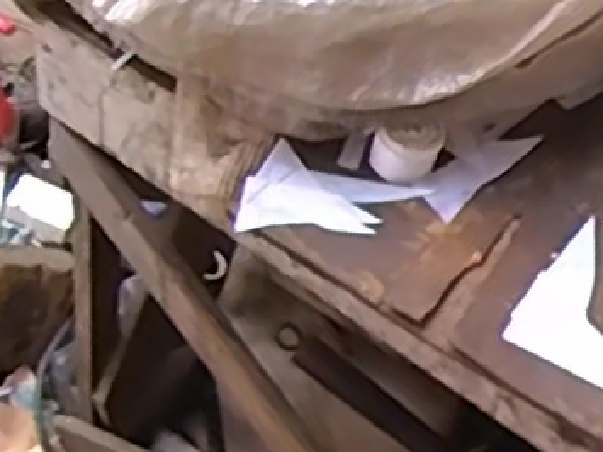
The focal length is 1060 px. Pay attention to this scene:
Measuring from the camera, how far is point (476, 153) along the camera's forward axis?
596mm

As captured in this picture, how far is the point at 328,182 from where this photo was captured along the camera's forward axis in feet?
1.89

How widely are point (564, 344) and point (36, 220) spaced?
33.01 inches

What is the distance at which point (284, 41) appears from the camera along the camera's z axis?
51.1 centimetres

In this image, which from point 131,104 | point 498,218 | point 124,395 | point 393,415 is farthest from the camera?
point 124,395

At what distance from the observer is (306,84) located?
0.52 meters

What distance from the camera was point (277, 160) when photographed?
1.898 ft

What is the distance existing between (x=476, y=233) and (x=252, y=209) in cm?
11.8

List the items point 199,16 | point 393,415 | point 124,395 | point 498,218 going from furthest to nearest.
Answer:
point 124,395, point 393,415, point 498,218, point 199,16

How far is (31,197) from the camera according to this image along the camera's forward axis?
49.09 inches

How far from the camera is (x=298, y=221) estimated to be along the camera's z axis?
55.7 centimetres

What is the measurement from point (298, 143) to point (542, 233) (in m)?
0.14

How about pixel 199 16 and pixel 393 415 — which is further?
pixel 393 415

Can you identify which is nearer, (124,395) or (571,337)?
(571,337)

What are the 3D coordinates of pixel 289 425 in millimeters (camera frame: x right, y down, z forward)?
(-9, 146, 779)

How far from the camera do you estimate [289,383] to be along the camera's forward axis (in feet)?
3.42

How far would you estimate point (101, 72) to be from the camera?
2.202 feet

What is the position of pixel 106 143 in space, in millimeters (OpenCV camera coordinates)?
(-133, -56, 717)

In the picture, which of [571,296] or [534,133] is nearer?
[571,296]

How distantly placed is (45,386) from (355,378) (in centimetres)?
39.5

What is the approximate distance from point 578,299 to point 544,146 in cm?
10.3

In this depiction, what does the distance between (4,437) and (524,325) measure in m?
0.81

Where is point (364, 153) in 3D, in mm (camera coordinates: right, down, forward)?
(34, -40, 588)
